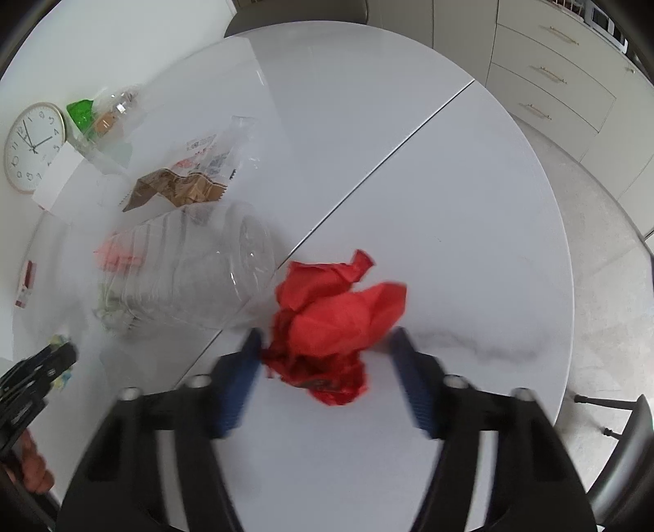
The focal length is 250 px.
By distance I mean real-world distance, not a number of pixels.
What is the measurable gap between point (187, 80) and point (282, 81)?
27.7 centimetres

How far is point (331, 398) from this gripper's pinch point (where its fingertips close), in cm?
3.4

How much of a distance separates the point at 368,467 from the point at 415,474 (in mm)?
27

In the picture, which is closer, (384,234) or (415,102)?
(384,234)

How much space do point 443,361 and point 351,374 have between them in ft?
0.184

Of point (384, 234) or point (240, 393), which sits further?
point (384, 234)

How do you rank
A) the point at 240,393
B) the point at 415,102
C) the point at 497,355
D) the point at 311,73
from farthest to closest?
the point at 311,73 → the point at 415,102 → the point at 497,355 → the point at 240,393

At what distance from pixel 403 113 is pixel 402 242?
131 mm

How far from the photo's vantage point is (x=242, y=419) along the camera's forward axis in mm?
124

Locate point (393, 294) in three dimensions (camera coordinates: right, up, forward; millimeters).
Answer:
(25, -9, 93)

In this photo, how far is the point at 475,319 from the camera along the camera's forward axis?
0.397 feet

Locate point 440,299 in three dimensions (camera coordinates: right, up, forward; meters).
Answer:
(0.063, -0.016, 0.129)

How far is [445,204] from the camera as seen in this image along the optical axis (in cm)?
14.8

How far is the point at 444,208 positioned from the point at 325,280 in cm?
10.3

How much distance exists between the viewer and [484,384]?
0.353ft

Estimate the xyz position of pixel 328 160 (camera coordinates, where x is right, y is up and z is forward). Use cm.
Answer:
(0.2, 8.2, 17.7)

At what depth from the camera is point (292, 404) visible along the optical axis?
0.123 metres

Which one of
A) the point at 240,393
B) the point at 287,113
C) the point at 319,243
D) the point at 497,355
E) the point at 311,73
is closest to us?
the point at 240,393

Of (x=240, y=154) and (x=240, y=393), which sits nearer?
(x=240, y=393)

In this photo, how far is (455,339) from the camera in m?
0.120

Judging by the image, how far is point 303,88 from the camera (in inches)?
8.89

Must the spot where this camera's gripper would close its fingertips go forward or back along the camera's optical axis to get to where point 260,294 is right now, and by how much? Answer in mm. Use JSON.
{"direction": "forward", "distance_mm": 19}

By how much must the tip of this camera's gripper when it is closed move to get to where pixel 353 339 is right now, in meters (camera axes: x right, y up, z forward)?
(0.009, 0.011, -0.040)

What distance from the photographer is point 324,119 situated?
19.7 cm

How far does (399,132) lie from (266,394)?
0.687 ft

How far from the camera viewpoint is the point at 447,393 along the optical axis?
0.069 m

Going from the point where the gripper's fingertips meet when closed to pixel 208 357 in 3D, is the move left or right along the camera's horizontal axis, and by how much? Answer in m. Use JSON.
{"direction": "left", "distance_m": 0.075}
